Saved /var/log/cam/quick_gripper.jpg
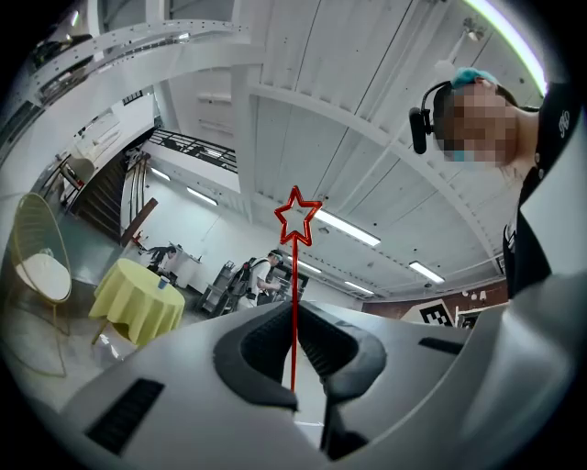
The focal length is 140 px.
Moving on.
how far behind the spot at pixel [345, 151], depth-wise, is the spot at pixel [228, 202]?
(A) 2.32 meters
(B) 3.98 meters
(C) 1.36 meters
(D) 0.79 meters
(A)

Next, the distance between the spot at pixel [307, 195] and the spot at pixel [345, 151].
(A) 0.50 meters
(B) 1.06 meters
(B)

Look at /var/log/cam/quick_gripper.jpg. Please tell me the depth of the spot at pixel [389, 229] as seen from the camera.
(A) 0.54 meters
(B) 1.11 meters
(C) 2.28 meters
(C)

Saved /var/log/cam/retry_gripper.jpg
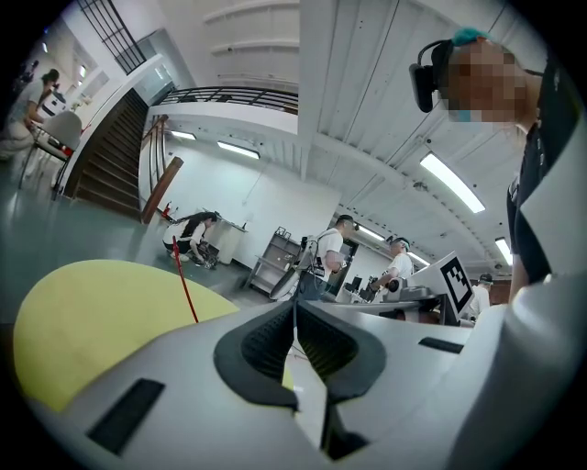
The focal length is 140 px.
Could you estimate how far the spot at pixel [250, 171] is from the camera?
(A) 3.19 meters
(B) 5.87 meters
(A)

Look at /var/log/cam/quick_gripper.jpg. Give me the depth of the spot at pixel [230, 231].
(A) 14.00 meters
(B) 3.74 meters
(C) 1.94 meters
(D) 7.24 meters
(B)

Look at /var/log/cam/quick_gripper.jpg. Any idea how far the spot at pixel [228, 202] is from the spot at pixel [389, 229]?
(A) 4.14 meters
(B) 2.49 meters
(A)

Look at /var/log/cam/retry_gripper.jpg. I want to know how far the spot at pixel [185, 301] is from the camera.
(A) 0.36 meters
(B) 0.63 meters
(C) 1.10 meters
(A)

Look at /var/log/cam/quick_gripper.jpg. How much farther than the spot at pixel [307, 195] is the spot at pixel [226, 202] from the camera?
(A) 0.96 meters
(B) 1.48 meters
(B)

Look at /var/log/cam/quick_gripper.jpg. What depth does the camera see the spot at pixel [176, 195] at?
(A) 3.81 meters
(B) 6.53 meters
(A)

